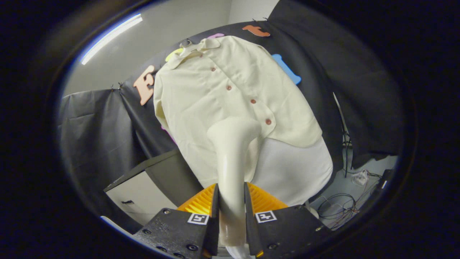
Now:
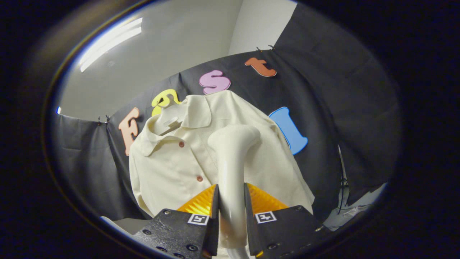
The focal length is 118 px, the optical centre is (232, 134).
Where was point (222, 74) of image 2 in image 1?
[224, 35]
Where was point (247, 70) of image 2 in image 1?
[245, 32]
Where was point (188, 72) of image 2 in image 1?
[195, 37]
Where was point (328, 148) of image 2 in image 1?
[321, 90]
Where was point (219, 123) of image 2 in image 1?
[224, 49]
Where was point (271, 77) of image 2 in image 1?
[265, 37]
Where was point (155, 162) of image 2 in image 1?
[180, 72]
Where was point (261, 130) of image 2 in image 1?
[252, 51]
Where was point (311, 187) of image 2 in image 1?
hidden
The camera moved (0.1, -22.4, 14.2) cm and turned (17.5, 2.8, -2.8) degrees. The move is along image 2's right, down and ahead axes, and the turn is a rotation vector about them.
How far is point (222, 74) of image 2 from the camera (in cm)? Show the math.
Same point in image 1: (224, 35)
Lens distortion: too large to triangulate
Depth ~ 77.5 cm
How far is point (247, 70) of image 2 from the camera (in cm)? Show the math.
Same point in image 1: (245, 32)
Lens distortion: too large to triangulate
Depth ~ 79.6 cm
